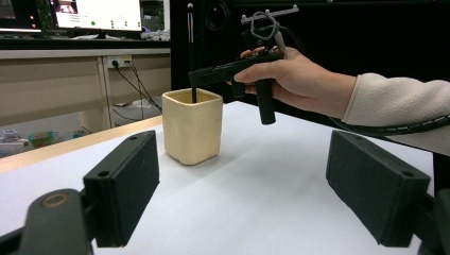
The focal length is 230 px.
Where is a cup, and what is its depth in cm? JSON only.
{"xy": [191, 119], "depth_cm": 34.3}
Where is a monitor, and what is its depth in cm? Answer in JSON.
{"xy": [100, 15], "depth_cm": 168.0}
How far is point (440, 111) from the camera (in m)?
0.26
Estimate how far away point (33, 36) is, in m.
1.52
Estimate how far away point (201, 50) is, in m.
1.47
